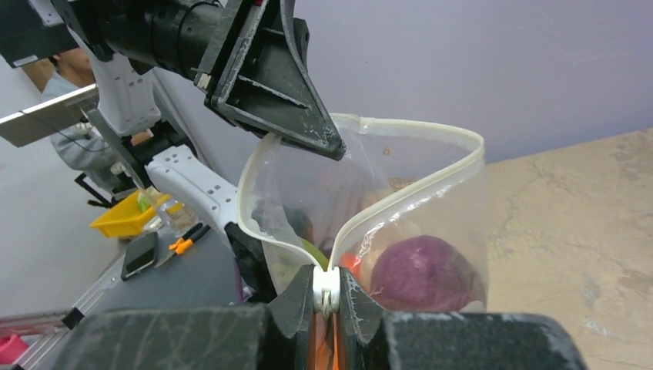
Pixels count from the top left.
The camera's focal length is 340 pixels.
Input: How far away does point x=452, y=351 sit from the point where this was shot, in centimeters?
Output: 3cm
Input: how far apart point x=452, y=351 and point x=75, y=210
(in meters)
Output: 2.76m
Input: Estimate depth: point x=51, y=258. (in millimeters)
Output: 2031mm
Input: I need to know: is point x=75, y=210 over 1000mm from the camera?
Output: Yes
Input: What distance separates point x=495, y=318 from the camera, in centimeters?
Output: 3cm
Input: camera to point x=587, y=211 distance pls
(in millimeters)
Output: 402mm
